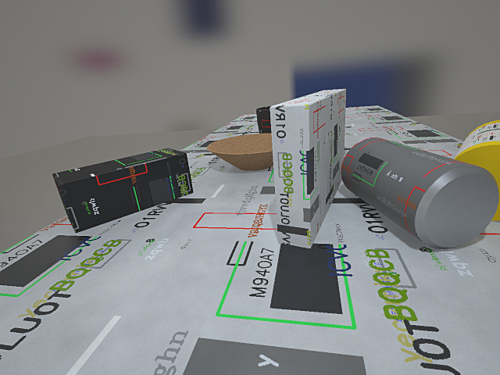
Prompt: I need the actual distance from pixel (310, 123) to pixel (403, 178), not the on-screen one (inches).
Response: 3 in.

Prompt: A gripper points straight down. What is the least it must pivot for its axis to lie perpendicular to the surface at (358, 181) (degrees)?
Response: 89°.

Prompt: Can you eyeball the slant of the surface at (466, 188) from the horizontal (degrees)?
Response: 90°.

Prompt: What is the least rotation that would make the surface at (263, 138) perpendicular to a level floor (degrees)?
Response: 48°.

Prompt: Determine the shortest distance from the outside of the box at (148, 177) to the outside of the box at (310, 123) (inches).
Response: 6 in.

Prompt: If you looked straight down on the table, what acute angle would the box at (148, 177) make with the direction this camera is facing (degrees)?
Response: 52°.

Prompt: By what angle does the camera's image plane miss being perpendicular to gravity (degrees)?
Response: 69°.

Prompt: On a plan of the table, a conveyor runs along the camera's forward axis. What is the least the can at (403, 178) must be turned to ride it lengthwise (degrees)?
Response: 7°.

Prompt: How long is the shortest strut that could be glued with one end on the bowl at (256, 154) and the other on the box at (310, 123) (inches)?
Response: 2 in.

